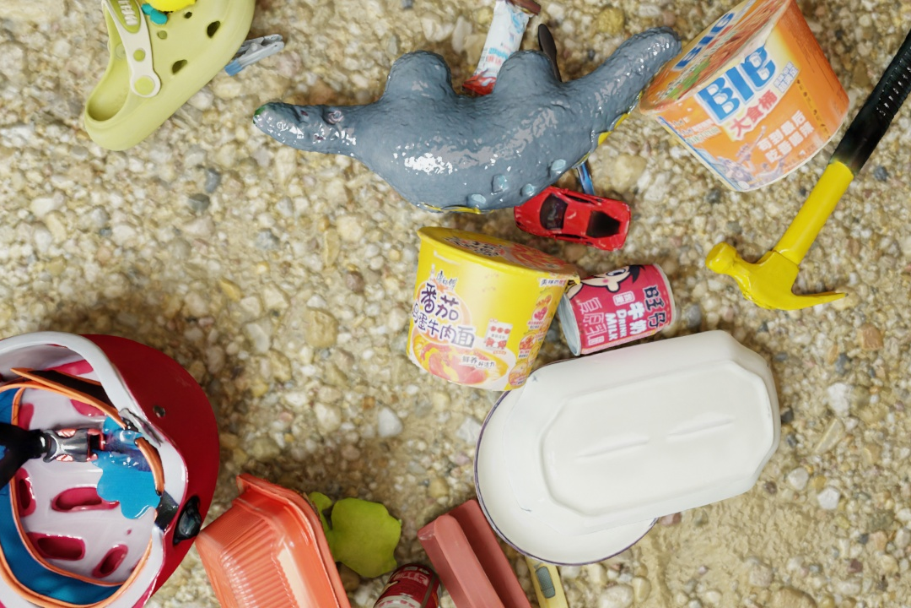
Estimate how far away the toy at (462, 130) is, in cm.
65.5
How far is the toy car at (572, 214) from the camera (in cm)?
70.3
